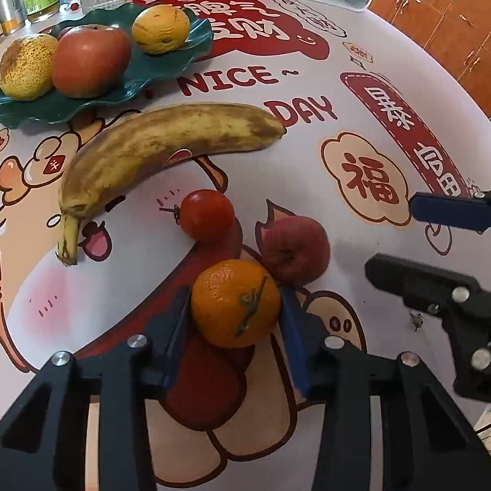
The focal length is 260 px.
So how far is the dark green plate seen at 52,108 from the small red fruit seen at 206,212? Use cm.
15.9 cm.

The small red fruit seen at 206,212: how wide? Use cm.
2.7 cm.

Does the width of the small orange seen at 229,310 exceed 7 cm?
Nope.

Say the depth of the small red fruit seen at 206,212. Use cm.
12.5 cm.

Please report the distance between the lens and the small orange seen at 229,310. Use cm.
9.8 cm.

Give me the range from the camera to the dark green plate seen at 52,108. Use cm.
15.6 cm.

